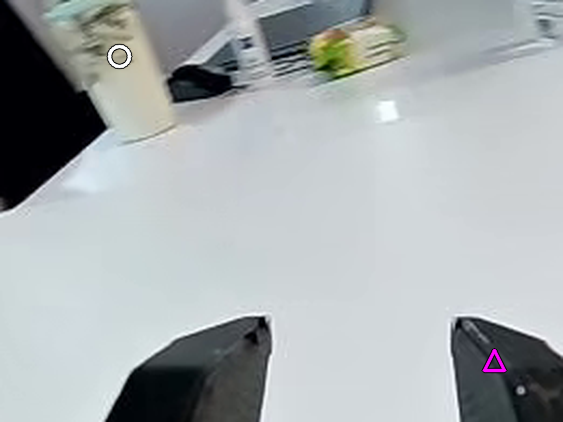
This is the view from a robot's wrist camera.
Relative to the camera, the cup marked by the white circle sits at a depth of 800 mm.
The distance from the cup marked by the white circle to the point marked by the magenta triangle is 776 mm.
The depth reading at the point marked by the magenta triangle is 73 mm.
